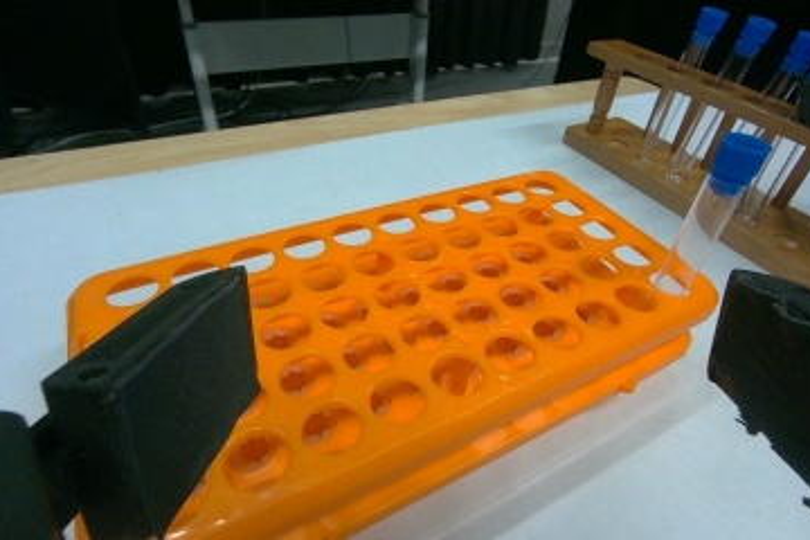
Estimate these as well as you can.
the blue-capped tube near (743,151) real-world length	7 cm.
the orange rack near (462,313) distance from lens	19 cm.
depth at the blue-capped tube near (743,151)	17 cm.
